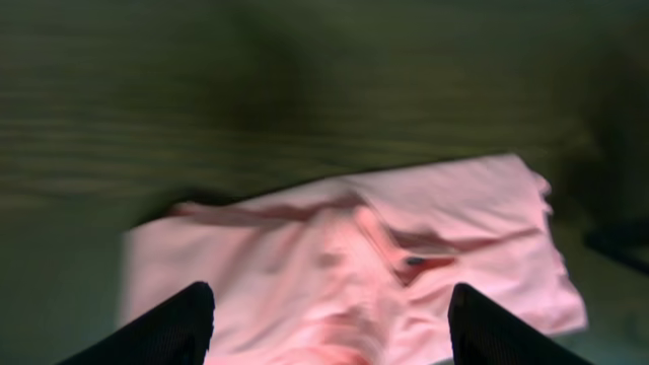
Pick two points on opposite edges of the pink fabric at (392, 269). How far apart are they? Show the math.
True size ≈ 40.0 cm
Edges: (123, 306), (554, 247)
Size in the image = √((554 - 123)² + (306 - 247)²) = 435 px
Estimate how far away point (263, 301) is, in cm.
24.6
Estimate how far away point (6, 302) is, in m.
0.232
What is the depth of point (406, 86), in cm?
34.3
